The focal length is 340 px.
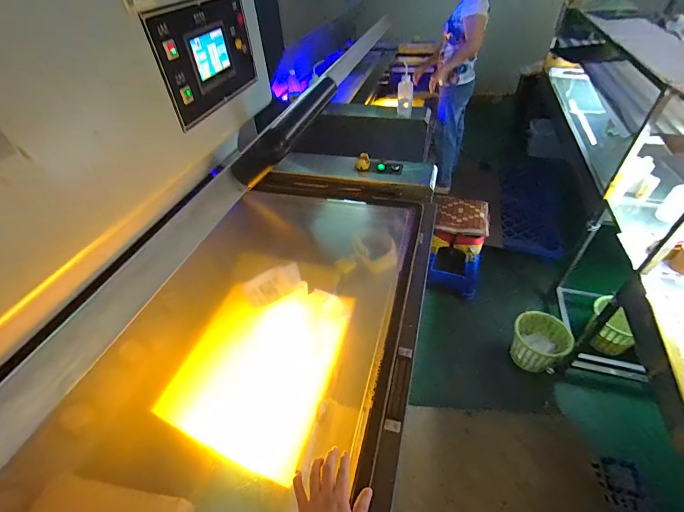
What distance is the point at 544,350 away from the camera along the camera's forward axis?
1.663m

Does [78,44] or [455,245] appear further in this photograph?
[455,245]

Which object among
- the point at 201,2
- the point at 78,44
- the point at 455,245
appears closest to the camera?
the point at 78,44

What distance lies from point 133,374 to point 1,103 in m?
0.726

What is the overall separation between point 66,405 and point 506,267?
205.3 centimetres

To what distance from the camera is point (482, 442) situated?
1351mm

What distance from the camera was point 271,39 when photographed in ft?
4.914

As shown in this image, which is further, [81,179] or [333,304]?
[333,304]

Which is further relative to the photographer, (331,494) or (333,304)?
(333,304)

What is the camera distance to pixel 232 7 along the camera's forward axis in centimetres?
97.2

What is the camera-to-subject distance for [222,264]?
3.980 feet

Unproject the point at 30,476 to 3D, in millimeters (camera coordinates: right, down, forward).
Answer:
(-694, 491, 752)

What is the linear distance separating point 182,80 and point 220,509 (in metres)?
0.999

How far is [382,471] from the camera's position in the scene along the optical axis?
61.6 cm

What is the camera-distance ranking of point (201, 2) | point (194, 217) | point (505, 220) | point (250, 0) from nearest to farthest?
point (194, 217) < point (201, 2) < point (250, 0) < point (505, 220)

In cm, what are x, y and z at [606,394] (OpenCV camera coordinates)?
(122.7, 64.1, 156.5)

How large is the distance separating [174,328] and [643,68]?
85.11 inches

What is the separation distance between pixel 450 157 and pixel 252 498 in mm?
2338

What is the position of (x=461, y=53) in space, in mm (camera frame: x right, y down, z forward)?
(723, -1230, 2042)

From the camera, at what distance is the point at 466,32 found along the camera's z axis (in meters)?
1.954

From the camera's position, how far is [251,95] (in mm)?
1140

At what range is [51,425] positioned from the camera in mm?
814

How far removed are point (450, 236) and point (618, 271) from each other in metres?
0.722
